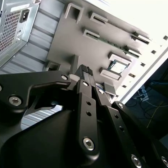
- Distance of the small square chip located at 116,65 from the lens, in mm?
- Its depth is about 364 mm.
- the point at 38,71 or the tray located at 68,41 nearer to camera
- Looks like the tray located at 68,41.
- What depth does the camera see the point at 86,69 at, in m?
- Roughly 0.163 m from the viewpoint.
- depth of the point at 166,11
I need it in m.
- The depth is 0.311 m.
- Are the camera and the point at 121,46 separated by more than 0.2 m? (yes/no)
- Yes
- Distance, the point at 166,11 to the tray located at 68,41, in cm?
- roughly 22.2 cm
